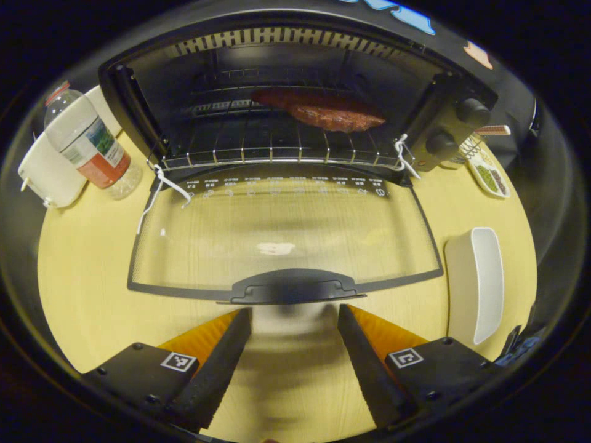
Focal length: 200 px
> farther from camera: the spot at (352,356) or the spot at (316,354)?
The spot at (316,354) is further away.
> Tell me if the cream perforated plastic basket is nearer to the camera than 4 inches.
I don't see the cream perforated plastic basket anywhere in the frame.
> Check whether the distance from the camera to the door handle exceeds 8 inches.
No.
